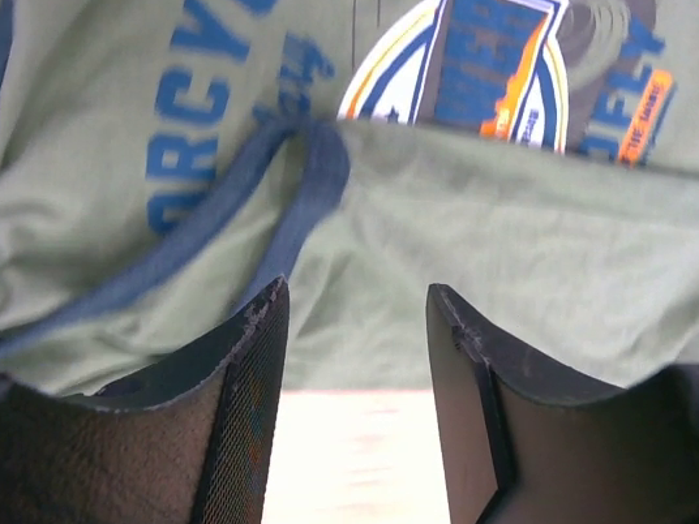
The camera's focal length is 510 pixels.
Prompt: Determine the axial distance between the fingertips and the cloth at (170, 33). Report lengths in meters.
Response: 0.088 m along the approach axis.

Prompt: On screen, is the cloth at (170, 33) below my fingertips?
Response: No.

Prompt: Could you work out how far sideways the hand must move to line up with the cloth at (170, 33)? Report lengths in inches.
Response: My estimate is 2.7 in to the left.

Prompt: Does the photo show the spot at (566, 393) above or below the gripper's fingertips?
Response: In the photo, the spot at (566, 393) is below the gripper's fingertips.

